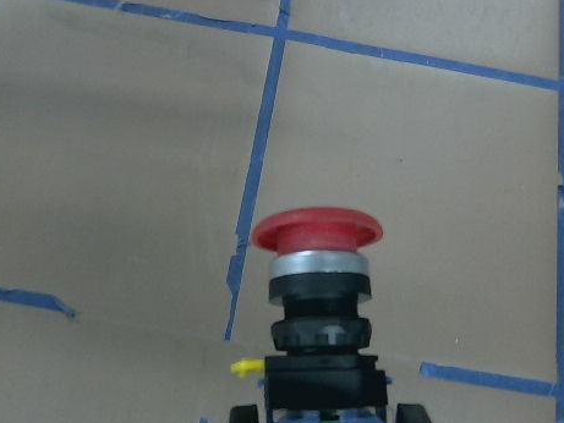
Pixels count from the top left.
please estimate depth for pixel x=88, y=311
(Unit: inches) 15.1 inches.
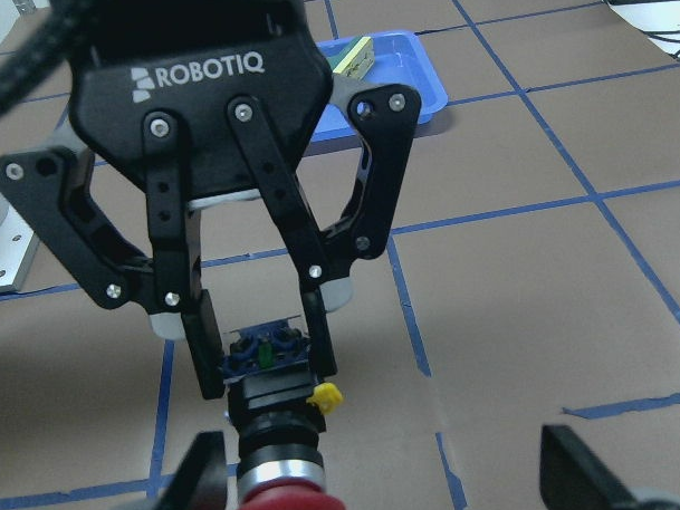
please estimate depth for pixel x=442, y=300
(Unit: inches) 20.3 inches.
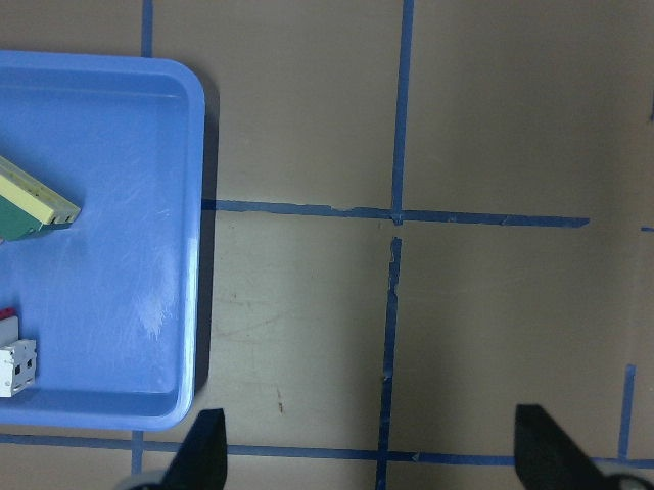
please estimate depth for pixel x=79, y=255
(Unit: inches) 17.7 inches.
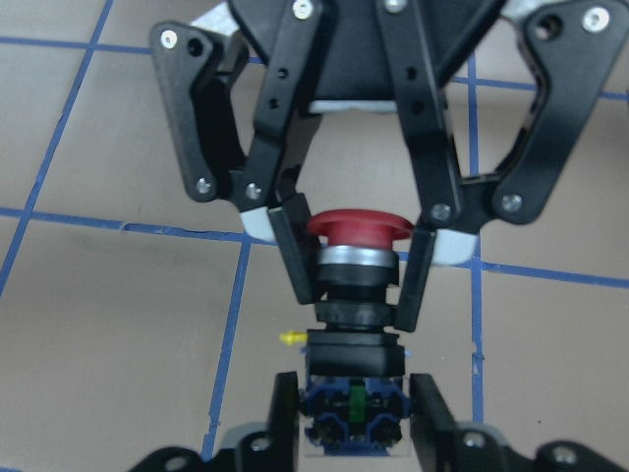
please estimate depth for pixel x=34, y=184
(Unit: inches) 19.7 inches.
